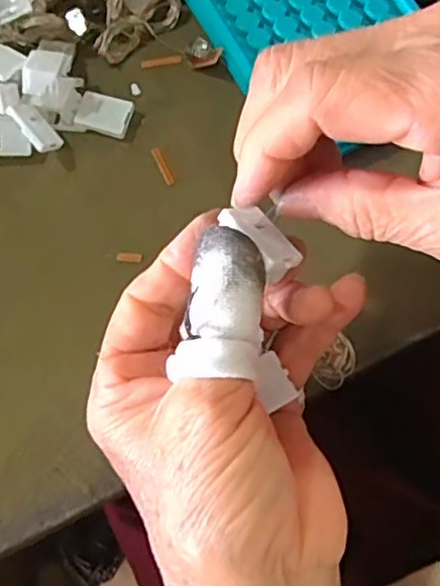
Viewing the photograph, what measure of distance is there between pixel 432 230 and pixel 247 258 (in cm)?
5.5

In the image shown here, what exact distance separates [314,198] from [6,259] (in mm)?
172

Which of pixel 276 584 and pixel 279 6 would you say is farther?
pixel 279 6

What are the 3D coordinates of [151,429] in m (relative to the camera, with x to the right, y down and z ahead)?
(-0.021, 0.042, 0.198)

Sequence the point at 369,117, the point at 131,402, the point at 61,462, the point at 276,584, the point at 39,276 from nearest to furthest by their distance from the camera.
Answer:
the point at 369,117 → the point at 276,584 → the point at 131,402 → the point at 61,462 → the point at 39,276

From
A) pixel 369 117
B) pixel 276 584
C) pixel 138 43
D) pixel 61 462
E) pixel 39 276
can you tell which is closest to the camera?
pixel 369 117

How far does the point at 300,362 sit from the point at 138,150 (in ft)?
0.478

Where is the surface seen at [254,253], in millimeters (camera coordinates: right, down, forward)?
(11, -12, 198)

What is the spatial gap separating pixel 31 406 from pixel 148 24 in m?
0.210

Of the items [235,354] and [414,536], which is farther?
[414,536]

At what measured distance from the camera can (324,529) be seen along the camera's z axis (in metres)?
0.197

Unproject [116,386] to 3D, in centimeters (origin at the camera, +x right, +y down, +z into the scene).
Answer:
(-3.5, 3.1, 21.0)

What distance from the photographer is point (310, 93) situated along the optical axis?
162mm

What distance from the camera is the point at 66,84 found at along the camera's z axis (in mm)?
318

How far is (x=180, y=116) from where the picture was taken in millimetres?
328

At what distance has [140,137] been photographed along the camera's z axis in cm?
32.3

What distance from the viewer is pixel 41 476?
0.271m

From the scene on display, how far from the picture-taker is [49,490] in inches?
10.62

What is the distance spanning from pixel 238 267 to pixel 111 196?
0.454 ft

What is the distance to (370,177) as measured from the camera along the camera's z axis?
0.628 feet

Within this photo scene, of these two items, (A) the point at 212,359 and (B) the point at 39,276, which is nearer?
(A) the point at 212,359

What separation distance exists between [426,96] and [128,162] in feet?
0.627

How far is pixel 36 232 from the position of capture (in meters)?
0.309
